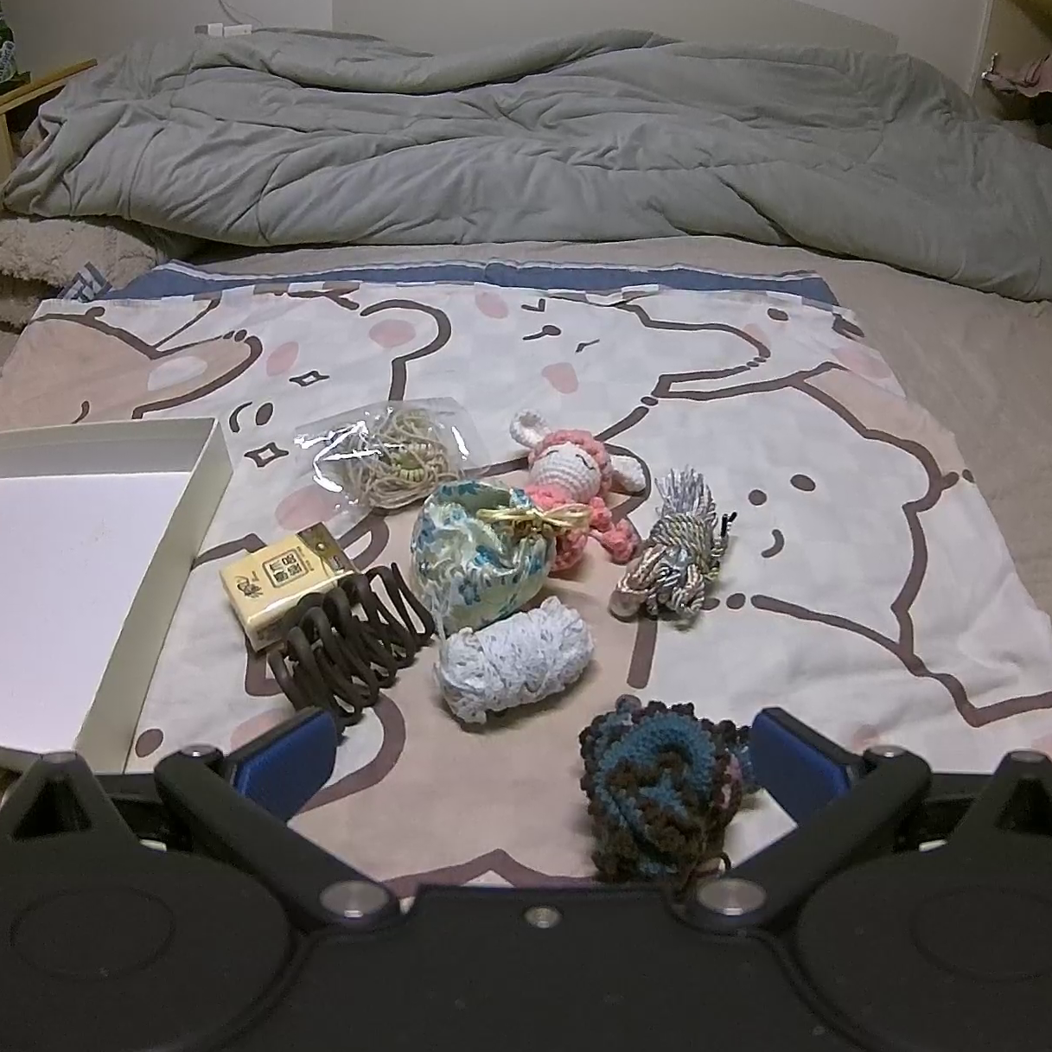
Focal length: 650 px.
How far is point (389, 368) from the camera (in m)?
0.529
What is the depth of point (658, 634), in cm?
36.5
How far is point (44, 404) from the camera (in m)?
0.494
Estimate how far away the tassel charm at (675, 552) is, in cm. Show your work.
Actual size ≈ 4.9 cm
Edges: (645, 539), (718, 571)
Size in the image = √((718 − 645)² + (571 − 539)²) = 80 px
Distance from the camera = focal length × actual size ÷ size in the image = 650 × 4.9 ÷ 80 = 39.8 cm
